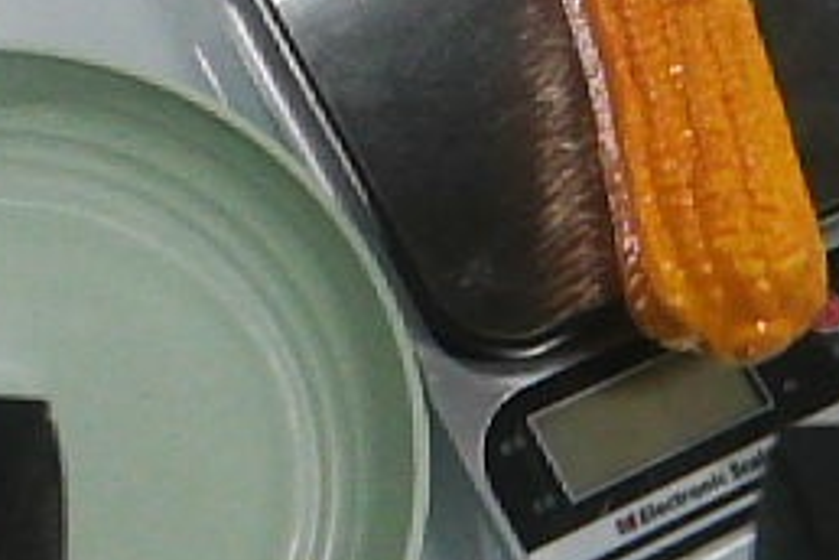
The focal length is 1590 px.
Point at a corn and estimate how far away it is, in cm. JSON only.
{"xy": [717, 229], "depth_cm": 31.9}
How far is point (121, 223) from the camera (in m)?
0.376
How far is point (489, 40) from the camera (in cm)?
38.0
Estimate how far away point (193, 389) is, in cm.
36.1
